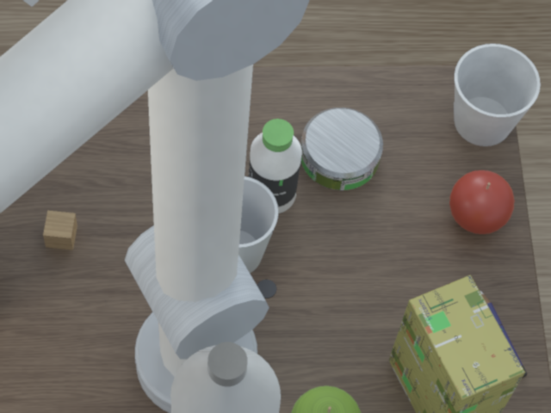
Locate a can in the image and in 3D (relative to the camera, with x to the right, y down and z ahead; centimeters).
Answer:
(341,148), at (6.8, -6.0, 147.3)

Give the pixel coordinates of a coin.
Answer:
[267,288]

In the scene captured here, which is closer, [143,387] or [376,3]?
[143,387]

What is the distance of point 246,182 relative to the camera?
138.9 cm

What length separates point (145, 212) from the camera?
1468mm

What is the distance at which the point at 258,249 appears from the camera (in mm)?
1377

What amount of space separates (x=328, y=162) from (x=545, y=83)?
47.84 inches

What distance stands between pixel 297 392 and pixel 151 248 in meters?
0.269

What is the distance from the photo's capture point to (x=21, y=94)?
79.6cm

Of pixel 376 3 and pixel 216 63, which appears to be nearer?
pixel 216 63

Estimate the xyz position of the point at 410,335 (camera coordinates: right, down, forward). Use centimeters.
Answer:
(12.4, 11.9, 130.8)

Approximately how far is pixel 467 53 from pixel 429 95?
8.8cm

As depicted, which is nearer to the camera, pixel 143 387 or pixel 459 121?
pixel 143 387

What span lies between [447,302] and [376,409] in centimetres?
16.6

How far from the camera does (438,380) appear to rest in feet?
4.188

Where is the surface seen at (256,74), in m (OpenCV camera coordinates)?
(-0.020, -0.144, 1.551)

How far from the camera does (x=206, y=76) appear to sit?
2.733 feet

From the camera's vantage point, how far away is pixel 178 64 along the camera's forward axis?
80.6 centimetres

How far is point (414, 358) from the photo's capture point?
1321mm
